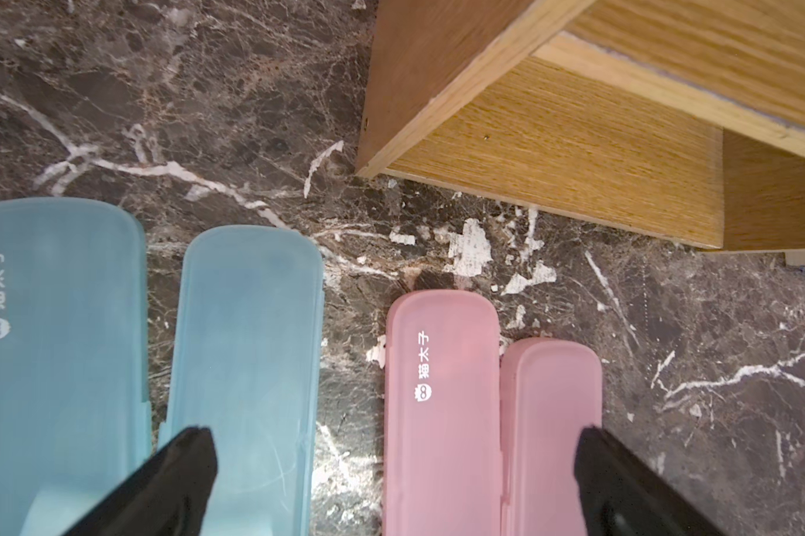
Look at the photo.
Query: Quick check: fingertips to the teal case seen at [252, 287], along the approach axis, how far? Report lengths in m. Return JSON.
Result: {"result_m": 0.116}
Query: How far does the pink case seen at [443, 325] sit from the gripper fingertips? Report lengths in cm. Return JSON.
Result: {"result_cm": 15.5}
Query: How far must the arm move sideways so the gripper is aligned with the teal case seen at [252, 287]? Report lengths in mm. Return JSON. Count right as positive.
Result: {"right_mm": -78}
